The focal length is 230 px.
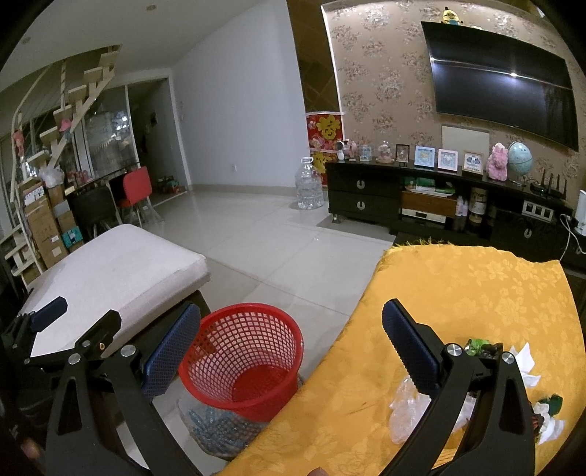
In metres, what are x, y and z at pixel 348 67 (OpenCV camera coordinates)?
(0.438, -1.347, 1.330)

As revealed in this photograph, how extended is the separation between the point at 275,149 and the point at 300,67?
88.7 cm

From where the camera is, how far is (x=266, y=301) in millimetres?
991

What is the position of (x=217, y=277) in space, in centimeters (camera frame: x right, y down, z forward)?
(-41.5, 20.3, 120.9)

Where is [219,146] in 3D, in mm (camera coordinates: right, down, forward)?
(-930, -1230, 2655)

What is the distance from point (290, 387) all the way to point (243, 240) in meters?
1.373

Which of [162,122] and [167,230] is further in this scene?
[162,122]

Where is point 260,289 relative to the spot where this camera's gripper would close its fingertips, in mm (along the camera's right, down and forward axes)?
(-153, 197, 949)

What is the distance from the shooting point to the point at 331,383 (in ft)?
0.844

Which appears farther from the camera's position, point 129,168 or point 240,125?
point 129,168

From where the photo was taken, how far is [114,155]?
94.11 inches

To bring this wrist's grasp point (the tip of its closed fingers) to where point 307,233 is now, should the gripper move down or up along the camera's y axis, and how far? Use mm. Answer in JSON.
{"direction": "up", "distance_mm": 87}

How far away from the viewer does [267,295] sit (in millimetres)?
1023

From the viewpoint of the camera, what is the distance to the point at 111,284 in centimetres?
46.4

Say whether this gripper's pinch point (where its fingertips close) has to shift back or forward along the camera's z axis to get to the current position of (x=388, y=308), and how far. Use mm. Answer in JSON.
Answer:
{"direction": "back", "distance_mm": 26}

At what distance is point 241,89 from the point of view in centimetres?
202.3

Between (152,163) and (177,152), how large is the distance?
133.8 centimetres

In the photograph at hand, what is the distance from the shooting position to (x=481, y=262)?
1.328 ft

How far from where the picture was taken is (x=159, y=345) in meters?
0.071

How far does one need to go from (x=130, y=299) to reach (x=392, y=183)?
4.396 feet

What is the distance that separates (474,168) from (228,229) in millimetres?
1781

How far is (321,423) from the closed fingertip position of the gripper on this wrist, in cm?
20.4

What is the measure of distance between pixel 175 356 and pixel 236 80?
2717mm

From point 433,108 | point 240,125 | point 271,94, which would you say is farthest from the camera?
point 240,125

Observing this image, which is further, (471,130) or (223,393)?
(471,130)

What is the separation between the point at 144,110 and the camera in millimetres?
3411

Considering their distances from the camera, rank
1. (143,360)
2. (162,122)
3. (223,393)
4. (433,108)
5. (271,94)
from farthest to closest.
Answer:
(162,122), (271,94), (433,108), (223,393), (143,360)
